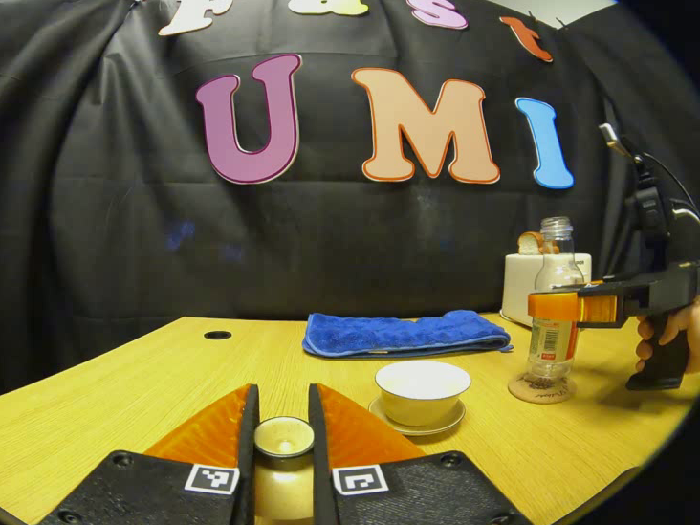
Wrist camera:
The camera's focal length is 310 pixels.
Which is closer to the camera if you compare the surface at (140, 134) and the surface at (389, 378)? surface at (389, 378)
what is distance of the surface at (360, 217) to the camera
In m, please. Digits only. 0.643
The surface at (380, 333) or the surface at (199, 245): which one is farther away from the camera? surface at (199, 245)
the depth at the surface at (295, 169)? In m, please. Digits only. 0.616
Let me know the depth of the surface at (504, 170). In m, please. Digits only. 0.659
